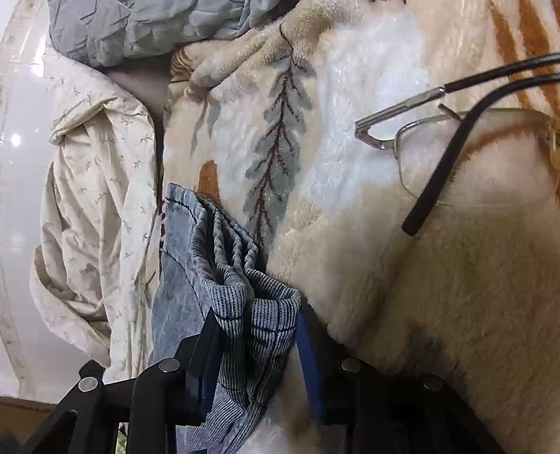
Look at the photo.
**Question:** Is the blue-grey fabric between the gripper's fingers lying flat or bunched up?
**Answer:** Bunched up

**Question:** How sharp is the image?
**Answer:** The image is a little soft, but the main objects are clear enough to make out.

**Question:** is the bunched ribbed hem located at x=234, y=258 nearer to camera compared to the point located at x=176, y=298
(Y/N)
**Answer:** Y.

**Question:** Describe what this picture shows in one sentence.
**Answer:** A dark gripper is positioned around a bunched blue-grey garment on a fuzzy tan blanket with a leaf pattern, with a pair of glasses lying nearby.

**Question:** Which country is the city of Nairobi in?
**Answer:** Nairobi is in Kenya.

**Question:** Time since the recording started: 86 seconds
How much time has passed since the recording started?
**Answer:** 86 seconds have passed since the recording started.

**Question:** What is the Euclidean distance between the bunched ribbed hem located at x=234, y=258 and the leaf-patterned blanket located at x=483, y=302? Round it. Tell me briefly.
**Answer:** Close to 11 cm.

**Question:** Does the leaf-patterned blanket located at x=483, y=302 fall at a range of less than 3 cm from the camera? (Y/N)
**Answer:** N.

